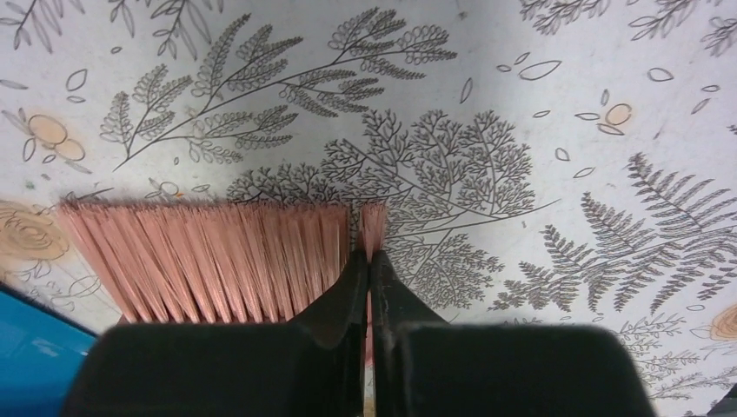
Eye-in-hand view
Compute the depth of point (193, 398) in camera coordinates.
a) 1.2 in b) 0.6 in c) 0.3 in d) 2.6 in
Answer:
a) 1.2 in
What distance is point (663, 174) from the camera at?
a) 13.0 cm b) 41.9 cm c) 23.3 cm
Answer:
a) 13.0 cm
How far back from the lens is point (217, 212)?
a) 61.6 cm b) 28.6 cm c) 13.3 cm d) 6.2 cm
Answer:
c) 13.3 cm
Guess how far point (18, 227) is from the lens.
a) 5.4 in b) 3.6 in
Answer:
a) 5.4 in
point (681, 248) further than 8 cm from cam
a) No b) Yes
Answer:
b) Yes
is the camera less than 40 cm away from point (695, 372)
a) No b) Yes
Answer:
b) Yes
